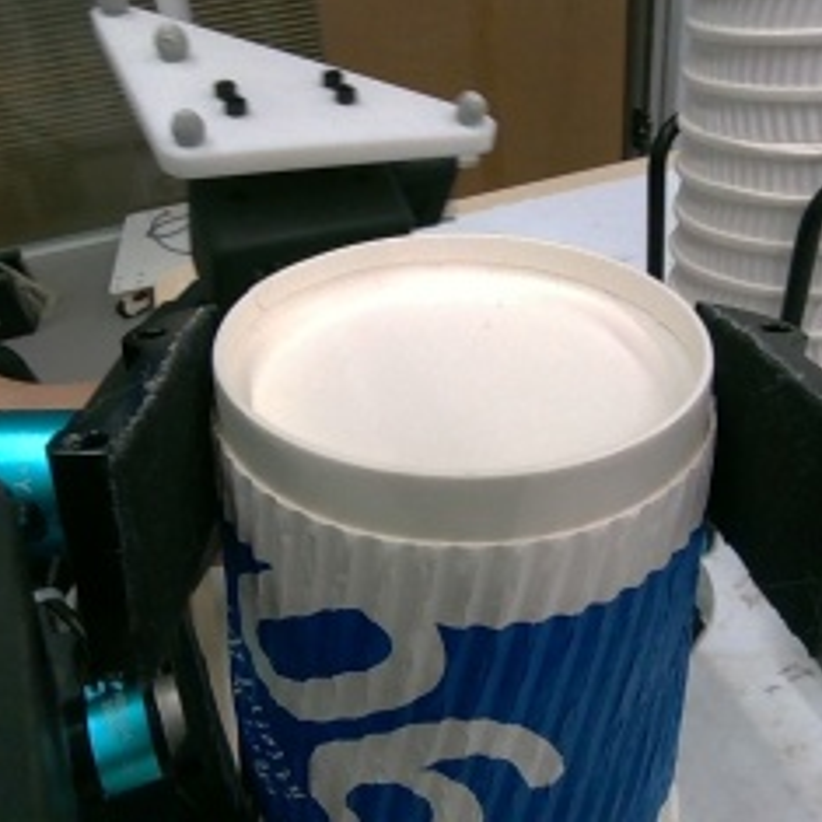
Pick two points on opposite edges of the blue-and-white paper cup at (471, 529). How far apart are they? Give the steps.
Real span ≈ 5.3 cm
Opposite edges: (236, 529), (701, 529)
Span in the image = 701 − 236 = 465 px
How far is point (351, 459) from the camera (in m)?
0.074
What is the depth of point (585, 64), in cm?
182.3
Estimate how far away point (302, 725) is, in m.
0.089
